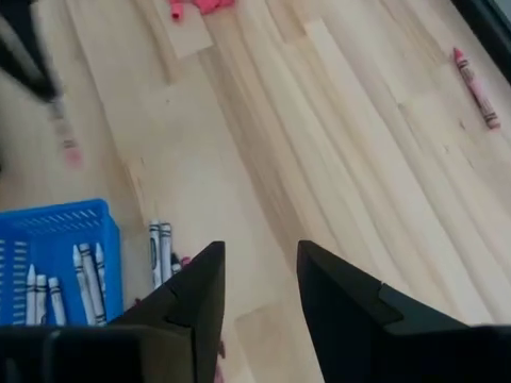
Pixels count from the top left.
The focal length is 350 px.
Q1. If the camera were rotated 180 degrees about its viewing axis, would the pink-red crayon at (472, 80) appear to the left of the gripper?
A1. Yes

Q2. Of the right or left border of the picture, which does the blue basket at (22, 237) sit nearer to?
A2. Left

